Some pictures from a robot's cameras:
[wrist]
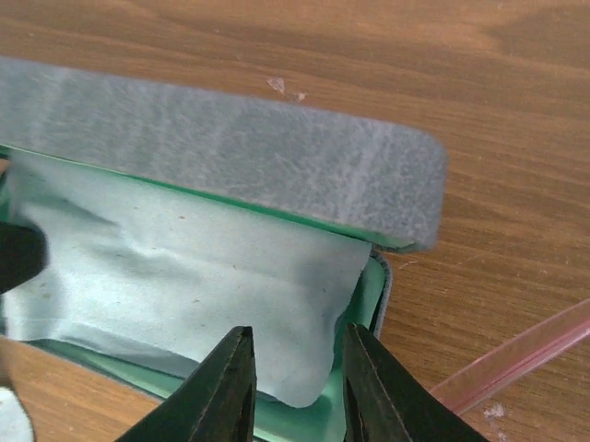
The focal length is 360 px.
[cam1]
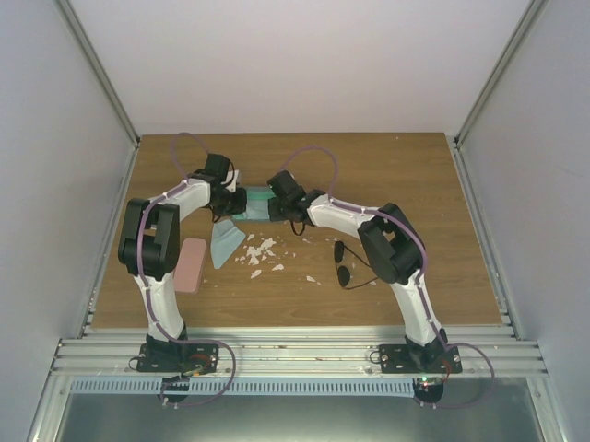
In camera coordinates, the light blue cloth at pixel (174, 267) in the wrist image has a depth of 124 mm.
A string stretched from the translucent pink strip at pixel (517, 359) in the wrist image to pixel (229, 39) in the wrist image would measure 165 mm.
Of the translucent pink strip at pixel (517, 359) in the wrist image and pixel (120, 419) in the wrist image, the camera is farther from pixel (120, 419) in the wrist image.
